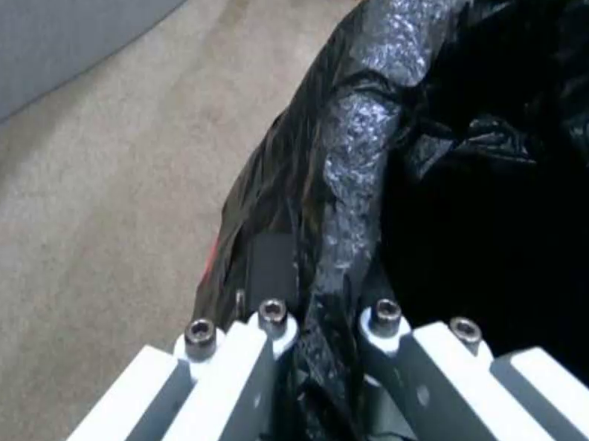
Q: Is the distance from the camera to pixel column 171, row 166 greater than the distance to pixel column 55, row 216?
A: yes
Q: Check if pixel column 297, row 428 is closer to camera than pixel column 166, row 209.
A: yes
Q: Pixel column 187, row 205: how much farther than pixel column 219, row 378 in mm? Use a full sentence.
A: Depth-wise, pixel column 187, row 205 exceeds pixel column 219, row 378 by 472 mm.
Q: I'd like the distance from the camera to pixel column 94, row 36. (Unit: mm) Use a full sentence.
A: Relative to the camera, pixel column 94, row 36 sits at a depth of 591 mm.
